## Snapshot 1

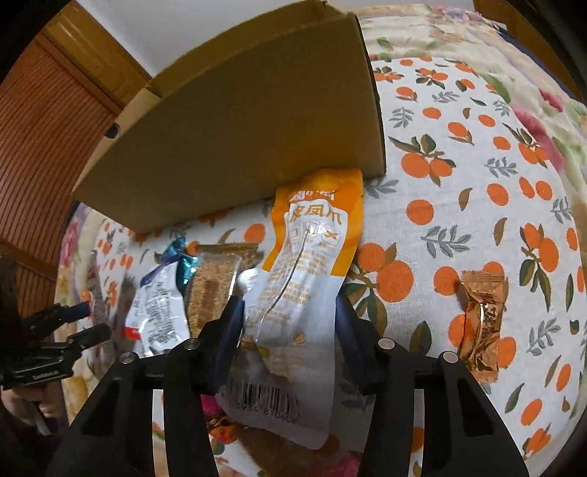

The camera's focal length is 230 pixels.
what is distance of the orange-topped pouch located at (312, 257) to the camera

11.6 cm.

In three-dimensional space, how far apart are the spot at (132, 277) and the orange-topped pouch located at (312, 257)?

25.5 cm.

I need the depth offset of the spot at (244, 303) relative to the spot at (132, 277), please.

-12.7 cm.

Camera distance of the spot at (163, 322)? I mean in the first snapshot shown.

15.3 cm.

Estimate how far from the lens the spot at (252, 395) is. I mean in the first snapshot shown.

8.7 cm.

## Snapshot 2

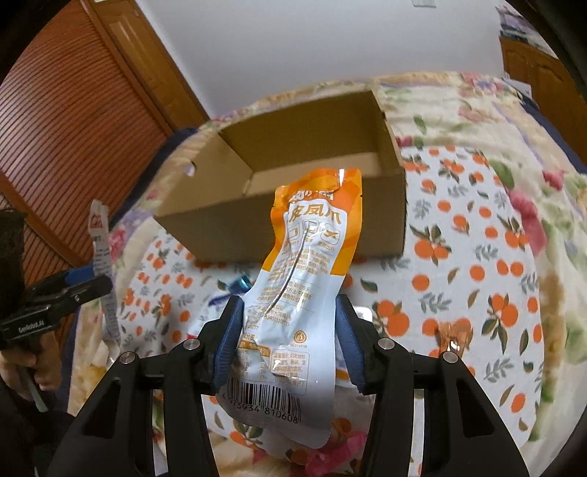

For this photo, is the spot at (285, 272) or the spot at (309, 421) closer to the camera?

The spot at (309, 421).

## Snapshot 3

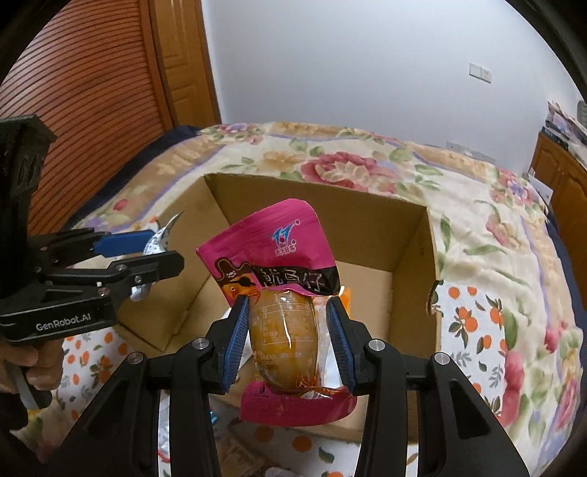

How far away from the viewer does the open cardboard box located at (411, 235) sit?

25.5 cm.

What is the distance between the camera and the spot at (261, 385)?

9.6 cm.

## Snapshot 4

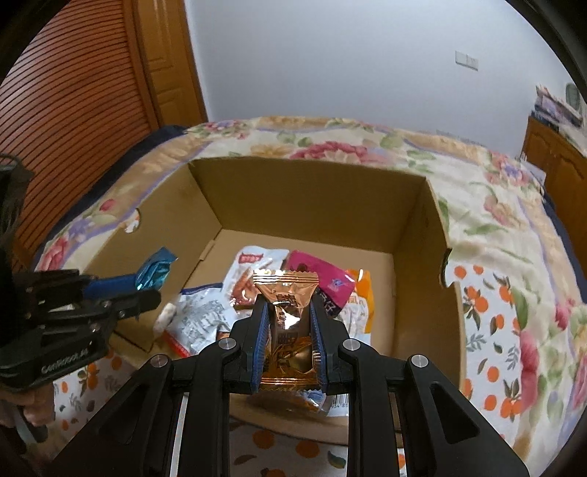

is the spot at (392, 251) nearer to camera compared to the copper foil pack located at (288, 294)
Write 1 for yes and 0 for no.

0

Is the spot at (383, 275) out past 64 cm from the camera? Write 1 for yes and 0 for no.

0

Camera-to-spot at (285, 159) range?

24.7 cm.

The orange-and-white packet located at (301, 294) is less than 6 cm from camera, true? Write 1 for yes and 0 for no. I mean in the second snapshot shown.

0

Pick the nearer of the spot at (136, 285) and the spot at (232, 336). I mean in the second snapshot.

The spot at (232, 336).

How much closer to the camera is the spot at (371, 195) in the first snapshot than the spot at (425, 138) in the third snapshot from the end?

21.7 cm.

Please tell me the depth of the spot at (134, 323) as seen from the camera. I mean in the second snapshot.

34.4 cm.

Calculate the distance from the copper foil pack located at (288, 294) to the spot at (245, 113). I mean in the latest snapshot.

185.4 cm.

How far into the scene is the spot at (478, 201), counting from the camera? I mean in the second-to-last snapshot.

45.6 cm.

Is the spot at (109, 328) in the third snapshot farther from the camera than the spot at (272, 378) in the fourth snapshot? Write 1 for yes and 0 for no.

1

